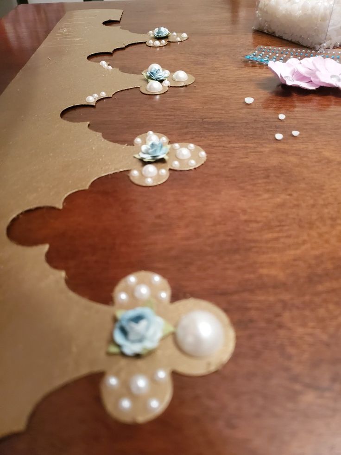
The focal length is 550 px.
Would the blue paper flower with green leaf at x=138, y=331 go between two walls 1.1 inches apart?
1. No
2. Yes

2. Yes

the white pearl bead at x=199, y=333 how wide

0.5 inches.

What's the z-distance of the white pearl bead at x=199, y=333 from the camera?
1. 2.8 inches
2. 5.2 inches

2. 5.2 inches

